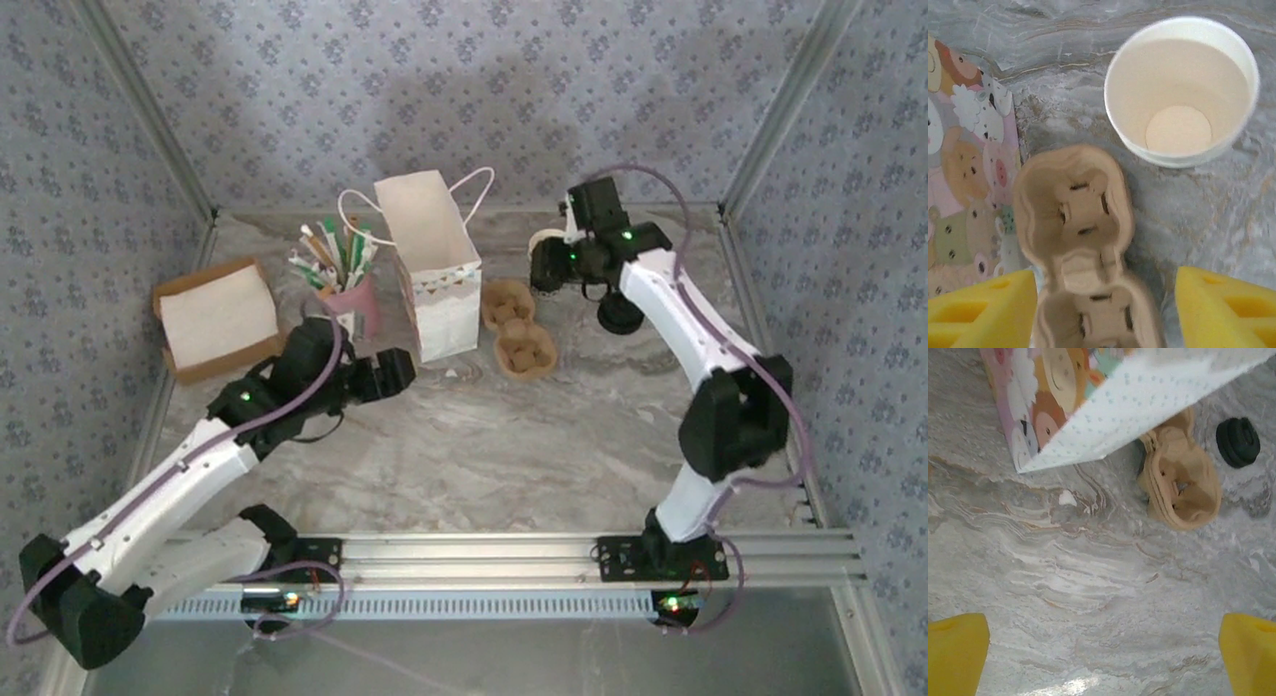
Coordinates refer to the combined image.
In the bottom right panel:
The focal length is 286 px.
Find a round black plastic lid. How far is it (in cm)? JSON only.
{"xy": [1239, 443], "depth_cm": 46.7}
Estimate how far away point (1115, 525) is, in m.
0.344
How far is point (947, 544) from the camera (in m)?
0.245
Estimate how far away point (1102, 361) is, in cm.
15.3
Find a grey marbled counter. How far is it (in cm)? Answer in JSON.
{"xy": [1082, 566], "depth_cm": 31.1}
